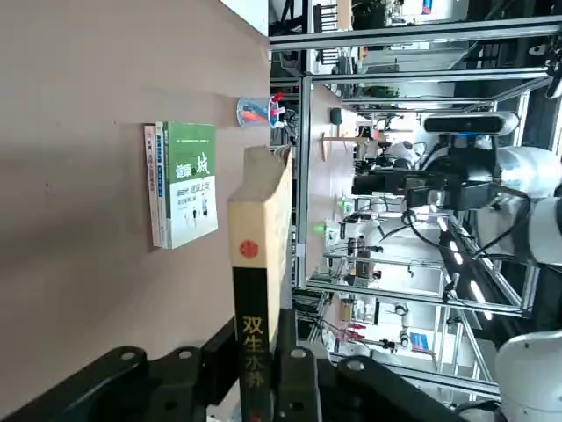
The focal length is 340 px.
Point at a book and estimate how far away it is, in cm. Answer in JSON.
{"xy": [260, 204], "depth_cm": 9.4}
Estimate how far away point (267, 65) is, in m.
1.161
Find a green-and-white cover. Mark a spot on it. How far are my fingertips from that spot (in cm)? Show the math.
Where the fingertips would meet: at (264, 326), depth: about 15.6 cm
Green-and-white cover: at (190, 193), depth: about 69.2 cm
Forward = object depth - fingertip depth = 69.2 - 15.6 = 53.6 cm
Right of the fingertips: about -17.9 cm
Down from the fingertips: about -9.5 cm
Total distance = sqrt(forward^2 + right^2 + down^2) = sqrt(53.6^2 + (-17.9)^2 + (-9.5)^2) = 57.3 cm
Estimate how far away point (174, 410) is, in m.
0.078
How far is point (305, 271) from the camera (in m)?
2.007
